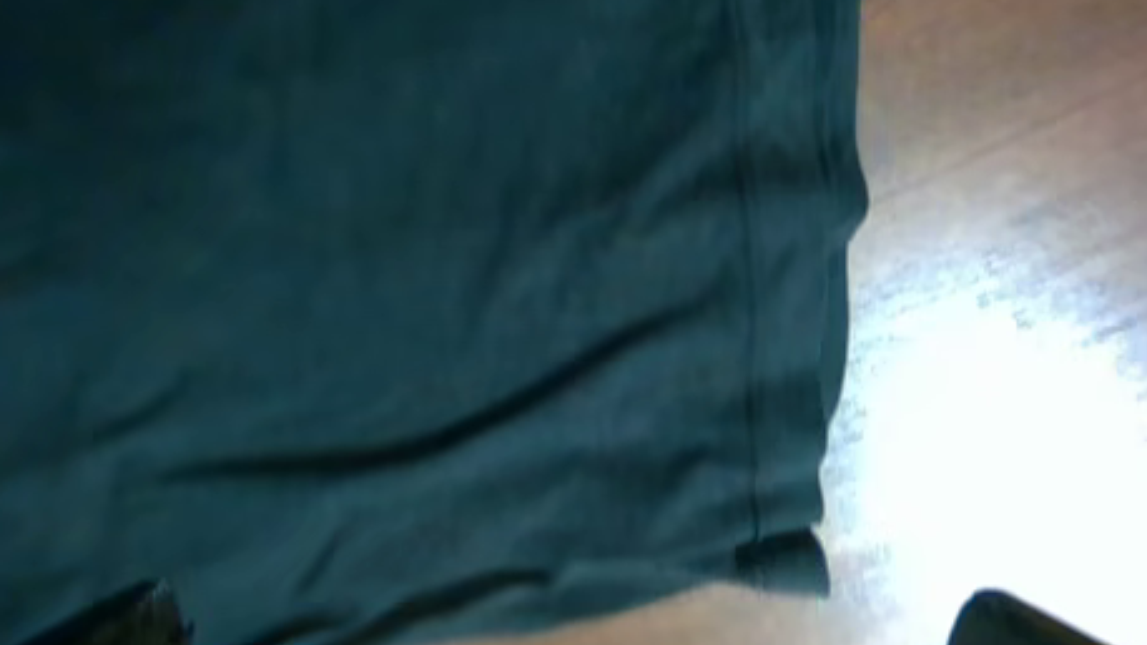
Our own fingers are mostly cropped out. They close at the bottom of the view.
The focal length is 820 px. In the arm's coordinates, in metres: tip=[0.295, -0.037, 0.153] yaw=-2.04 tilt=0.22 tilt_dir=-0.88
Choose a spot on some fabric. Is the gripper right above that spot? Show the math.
Fabric: at (320, 189)
Spot straight below the gripper: (522, 321)
Error right in the image ≈ -0.060 m
Error up in the image ≈ 0.040 m
Image right, in the arm's axes = (cos(yaw), sin(yaw)) = (cos(-2.04), sin(-2.04)) = (-0.452, -0.892)
Image up, in the arm's axes = (-sin(yaw), cos(yaw)) = (0.892, -0.452)
Move = error right · image right + error up · image up = -0.060 · (-0.452, -0.892) + 0.040 · (0.892, -0.452) = (0.063, 0.035) m
Goal = tip + move = (0.295, -0.037) + (0.063, 0.035) = (0.358, -0.002) m
Distance to move = √(0.063² + 0.035²) = 0.072 m
Lined up (within 0.02 m)? 0.072 ≥ 0.02, so no
